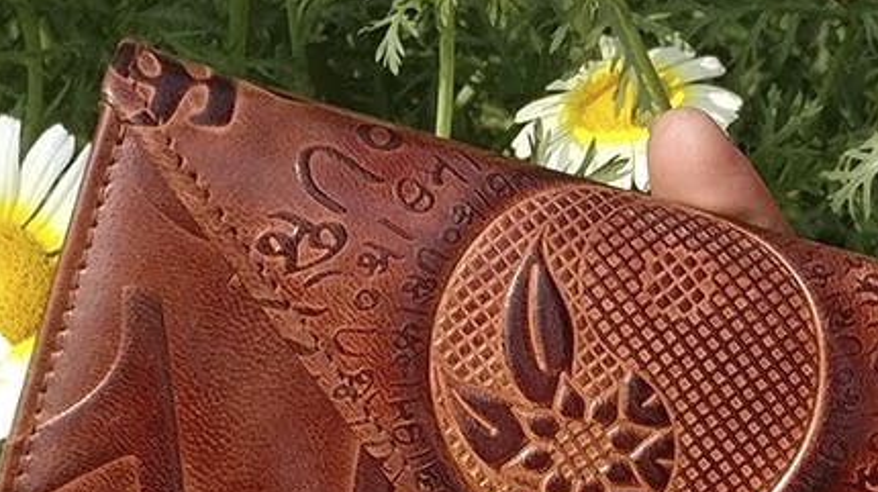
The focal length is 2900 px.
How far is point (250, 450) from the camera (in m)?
0.482
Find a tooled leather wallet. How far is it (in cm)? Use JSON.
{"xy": [562, 462], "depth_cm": 47.8}
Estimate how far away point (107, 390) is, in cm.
48.0
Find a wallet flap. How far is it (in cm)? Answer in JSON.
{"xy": [613, 356], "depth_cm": 48.0}
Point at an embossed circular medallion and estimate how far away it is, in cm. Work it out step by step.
Location: (623, 374)
Opposite edges: (440, 305), (807, 444)
Size in pixels = sqrt((807 - 440)**2 + (444 - 305)**2) = 392 px
Physical size ~ 6.5 cm
Depth = focal length * physical size / size in pixels = 2900 * 6.5 / 392 = 48.1 cm
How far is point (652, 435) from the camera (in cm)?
47.8
